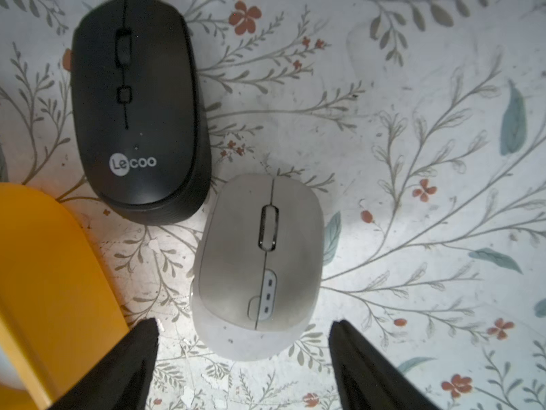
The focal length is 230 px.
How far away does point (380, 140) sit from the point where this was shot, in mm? 134 millimetres
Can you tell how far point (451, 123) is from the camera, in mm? 136 millimetres
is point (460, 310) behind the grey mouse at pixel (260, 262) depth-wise yes
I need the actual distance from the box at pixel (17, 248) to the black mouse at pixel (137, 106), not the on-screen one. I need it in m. 0.074 metres
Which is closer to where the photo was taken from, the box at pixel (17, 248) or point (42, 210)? the box at pixel (17, 248)
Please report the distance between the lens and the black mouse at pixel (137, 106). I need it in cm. 9.7 centimetres
